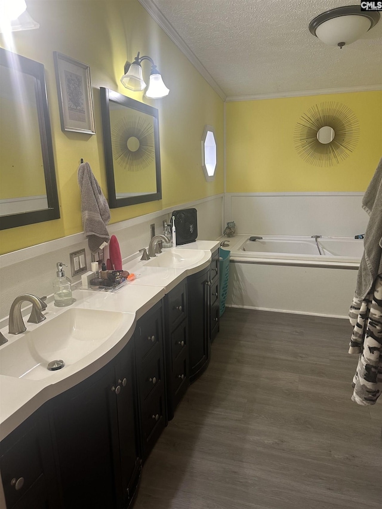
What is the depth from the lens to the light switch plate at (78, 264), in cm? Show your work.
Edges: (76, 250), (79, 274)
Physical size parallel to the image plane ≈ 12.0 cm
Apparent size = sqrt((79 - 76)^2 + (274 - 250)^2) = 24 px
Focal length ≈ 340 px
Distance = focal length * physical size / apparent size = 340 * 12.0 / 24 = 170.0 cm
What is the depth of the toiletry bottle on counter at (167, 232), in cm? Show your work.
Edges: (166, 221), (166, 247)
Physical size parallel to the image plane ≈ 20.2 cm
Apparent size = 247 - 221 = 26 px
Distance = focal length * physical size / apparent size = 340 * 20.2 / 26 = 264.2 cm
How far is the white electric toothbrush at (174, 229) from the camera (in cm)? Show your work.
Edges: (173, 215), (174, 247)
Physical size parallel to the image plane ≈ 24.1 cm
Apparent size = sqrt((174 - 173)^2 + (247 - 215)^2) = 32 px
Distance = focal length * physical size / apparent size = 340 * 24.1 / 32 = 256.1 cm
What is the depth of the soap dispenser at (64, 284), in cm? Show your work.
Edges: (61, 262), (63, 307)
Physical size parallel to the image plane ≈ 19.2 cm
Apparent size = sqrt((63 - 61)^2 + (307 - 262)^2) = 45 px
Distance = focal length * physical size / apparent size = 340 * 19.2 / 45 = 145.1 cm
